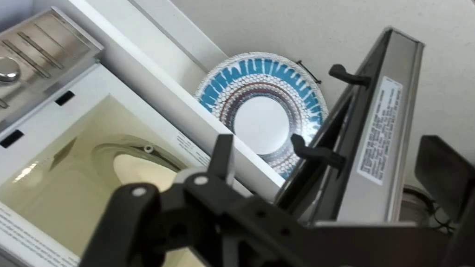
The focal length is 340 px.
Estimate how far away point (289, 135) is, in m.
1.019
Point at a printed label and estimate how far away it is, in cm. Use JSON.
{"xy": [381, 124], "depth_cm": 23.1}
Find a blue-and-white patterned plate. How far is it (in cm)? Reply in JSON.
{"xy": [257, 92], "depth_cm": 99.5}
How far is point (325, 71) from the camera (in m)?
1.009
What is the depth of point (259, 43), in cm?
103.9
